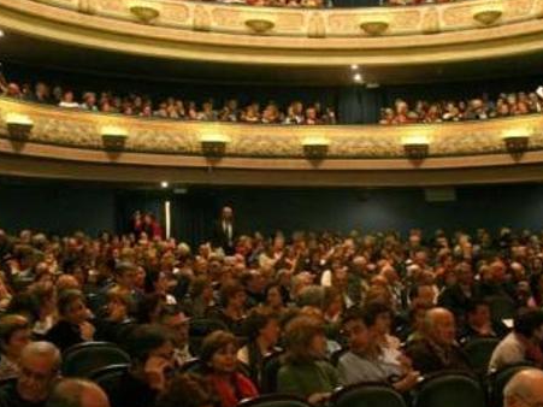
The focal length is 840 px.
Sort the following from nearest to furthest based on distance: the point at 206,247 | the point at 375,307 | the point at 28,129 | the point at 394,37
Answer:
1. the point at 375,307
2. the point at 206,247
3. the point at 28,129
4. the point at 394,37

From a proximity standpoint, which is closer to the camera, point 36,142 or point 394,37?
point 36,142

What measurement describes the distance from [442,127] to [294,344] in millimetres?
16440

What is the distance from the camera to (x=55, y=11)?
712 inches

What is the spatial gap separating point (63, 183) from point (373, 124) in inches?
316

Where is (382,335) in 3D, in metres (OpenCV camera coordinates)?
(0.76, 0.90, 5.69)

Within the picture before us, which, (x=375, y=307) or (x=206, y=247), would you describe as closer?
(x=375, y=307)

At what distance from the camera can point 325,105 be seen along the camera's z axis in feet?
77.3

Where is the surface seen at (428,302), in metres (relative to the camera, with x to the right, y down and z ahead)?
(1.35, 0.86, 7.15)

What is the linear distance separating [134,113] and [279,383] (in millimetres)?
15615

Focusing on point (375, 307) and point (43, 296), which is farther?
point (43, 296)

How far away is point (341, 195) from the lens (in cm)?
2346

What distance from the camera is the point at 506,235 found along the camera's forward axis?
1755 cm

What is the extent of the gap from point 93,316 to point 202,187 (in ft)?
48.4

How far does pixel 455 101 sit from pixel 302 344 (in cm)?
1876

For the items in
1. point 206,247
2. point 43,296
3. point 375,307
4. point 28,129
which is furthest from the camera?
point 28,129

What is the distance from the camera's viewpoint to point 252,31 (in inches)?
823

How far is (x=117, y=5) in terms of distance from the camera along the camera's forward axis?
63.9 ft

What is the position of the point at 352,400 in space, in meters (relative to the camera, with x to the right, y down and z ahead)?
(0.44, 1.06, 4.47)

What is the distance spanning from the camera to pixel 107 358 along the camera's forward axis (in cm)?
566

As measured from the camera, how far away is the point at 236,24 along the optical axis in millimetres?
20846

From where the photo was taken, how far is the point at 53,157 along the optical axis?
1809 centimetres

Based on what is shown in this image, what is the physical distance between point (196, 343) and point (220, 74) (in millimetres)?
16582
